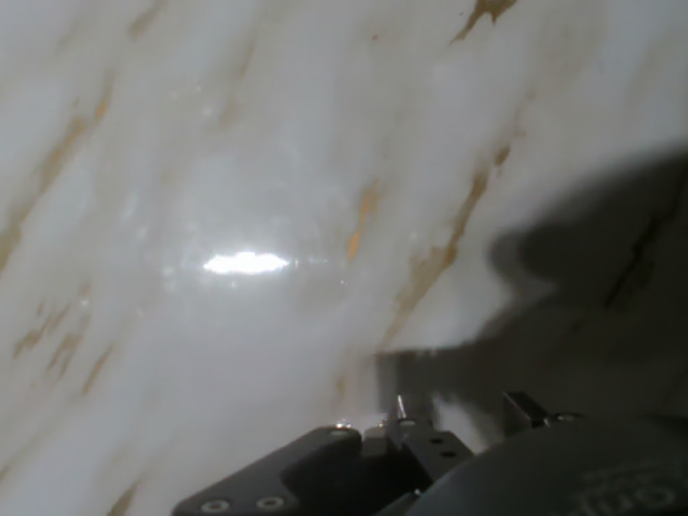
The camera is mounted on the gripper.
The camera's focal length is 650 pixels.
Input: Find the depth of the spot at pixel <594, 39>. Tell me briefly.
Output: 32.9 cm from the camera.
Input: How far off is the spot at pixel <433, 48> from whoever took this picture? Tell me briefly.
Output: Close to 33.1 cm.
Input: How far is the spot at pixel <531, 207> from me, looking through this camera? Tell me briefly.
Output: Looks like 33.1 cm.
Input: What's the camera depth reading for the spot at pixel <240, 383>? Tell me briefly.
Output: 33.4 cm.
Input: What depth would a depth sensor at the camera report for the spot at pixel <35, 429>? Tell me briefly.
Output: It's 33.6 cm away.
